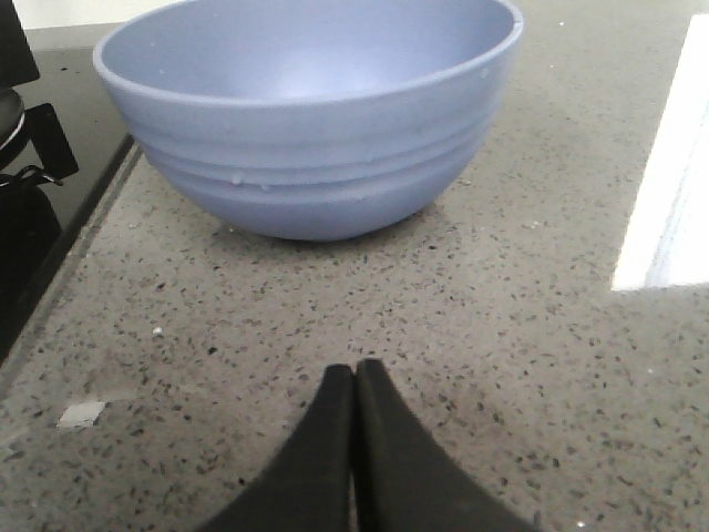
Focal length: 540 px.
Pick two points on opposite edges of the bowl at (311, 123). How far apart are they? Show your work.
Real size ≈ 11.8 cm
Edges: (124, 120), (490, 120)
Size in the image = 490 - 124 = 366 px
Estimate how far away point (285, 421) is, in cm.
15.2
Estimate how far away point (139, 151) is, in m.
0.293
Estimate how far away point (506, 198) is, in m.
0.239
